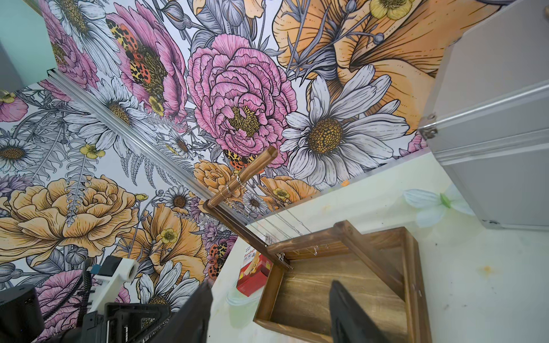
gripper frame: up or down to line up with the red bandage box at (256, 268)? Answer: down
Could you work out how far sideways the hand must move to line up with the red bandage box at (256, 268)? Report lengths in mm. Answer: left 38 millimeters
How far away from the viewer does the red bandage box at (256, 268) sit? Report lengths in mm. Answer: about 506 millimeters
